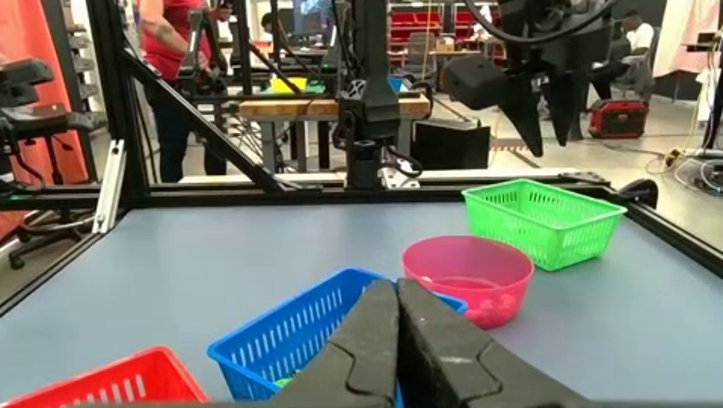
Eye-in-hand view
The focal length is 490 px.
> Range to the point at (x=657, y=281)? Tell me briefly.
That's 50.2 cm.
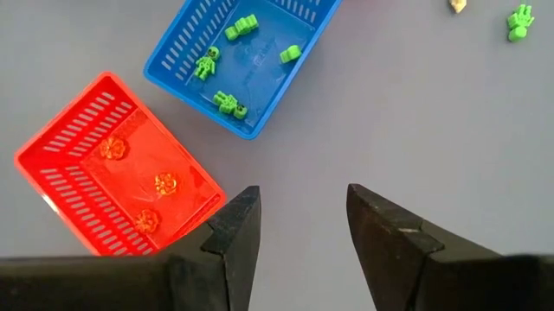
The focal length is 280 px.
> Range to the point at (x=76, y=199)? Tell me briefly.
That's 25.3 cm.
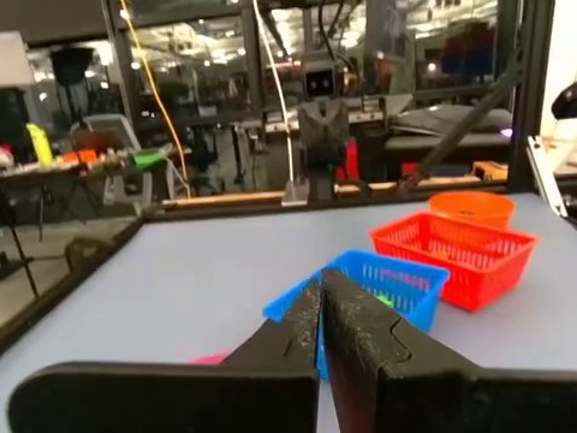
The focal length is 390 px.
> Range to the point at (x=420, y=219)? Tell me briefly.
That's 53.3 cm.
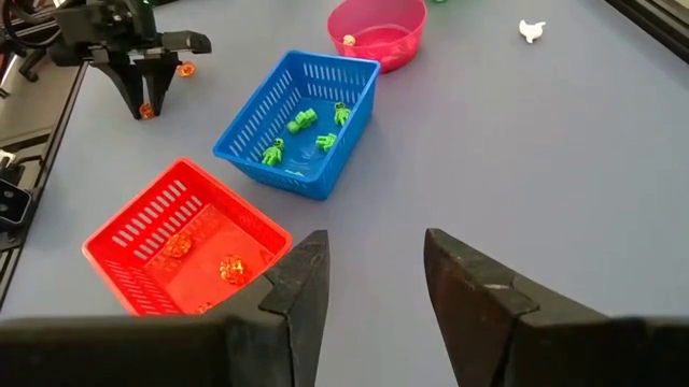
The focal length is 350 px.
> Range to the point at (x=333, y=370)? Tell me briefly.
That's 25.4 cm.
